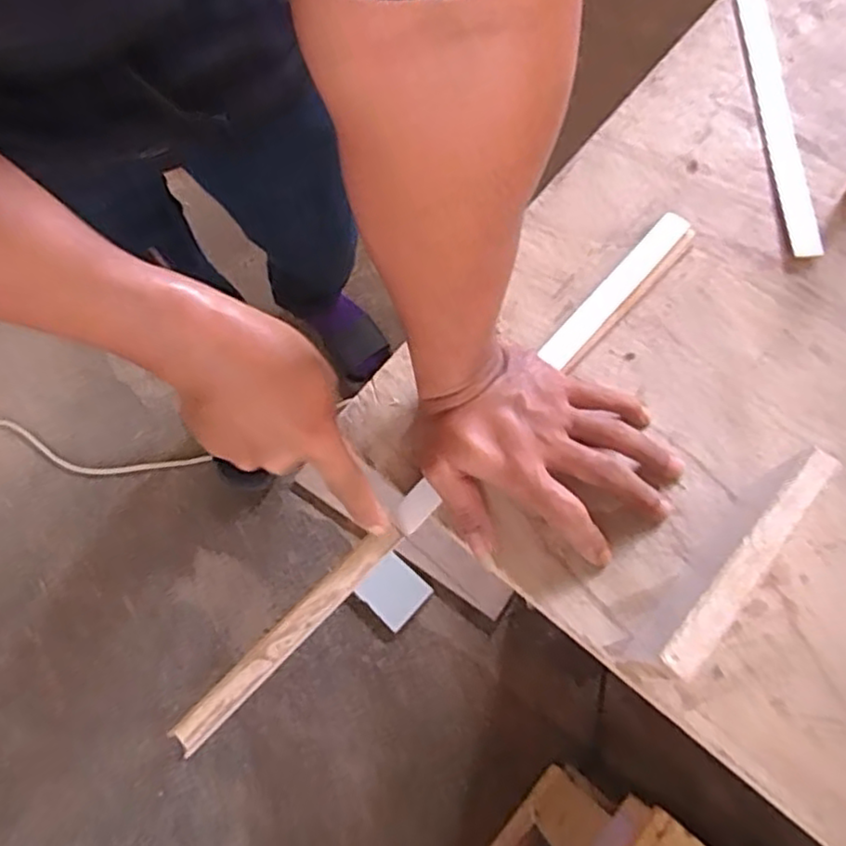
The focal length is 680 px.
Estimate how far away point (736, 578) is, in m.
0.38
